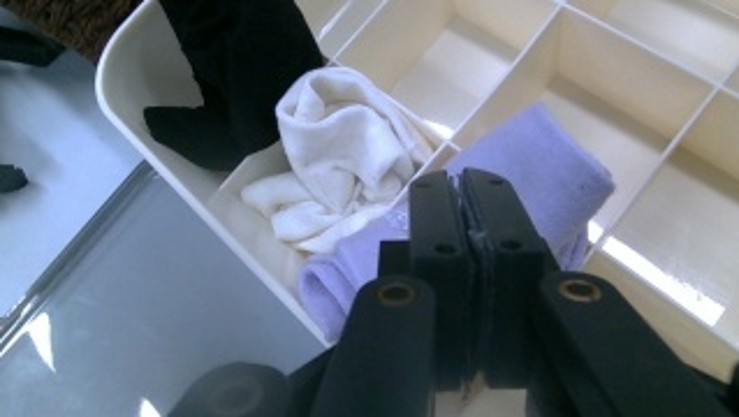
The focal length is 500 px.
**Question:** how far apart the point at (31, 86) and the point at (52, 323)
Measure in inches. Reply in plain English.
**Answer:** Straight-line distance, the point at (31, 86) to the point at (52, 323): 5.7 inches.

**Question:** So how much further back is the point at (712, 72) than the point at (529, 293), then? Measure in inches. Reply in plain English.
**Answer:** The front-to-back separation from the point at (529, 293) back to the point at (712, 72) is 4.4 inches.

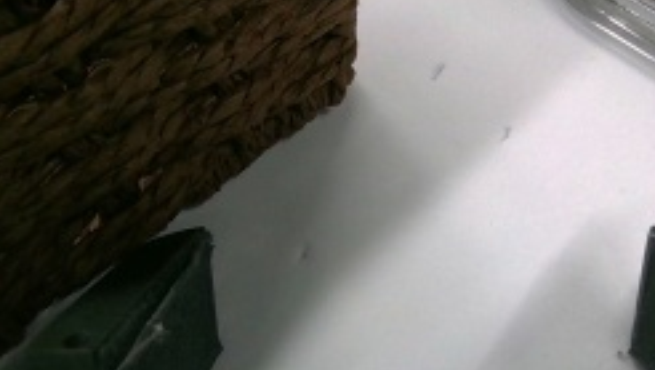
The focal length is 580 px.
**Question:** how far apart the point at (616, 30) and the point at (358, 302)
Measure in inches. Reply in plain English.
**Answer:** Straight-line distance, the point at (616, 30) to the point at (358, 302): 3.6 inches.

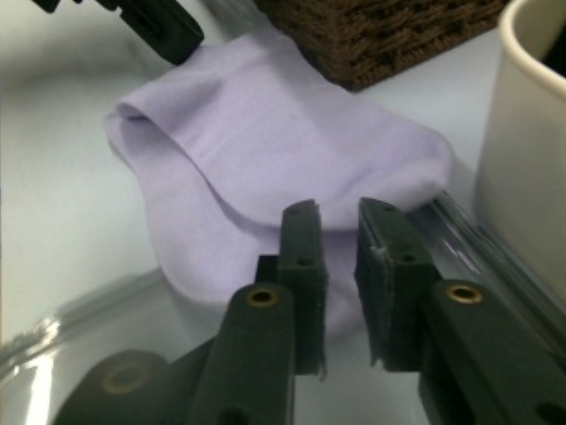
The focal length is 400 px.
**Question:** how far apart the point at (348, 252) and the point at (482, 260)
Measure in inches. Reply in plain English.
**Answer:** Straight-line distance, the point at (348, 252) to the point at (482, 260): 2.1 inches.

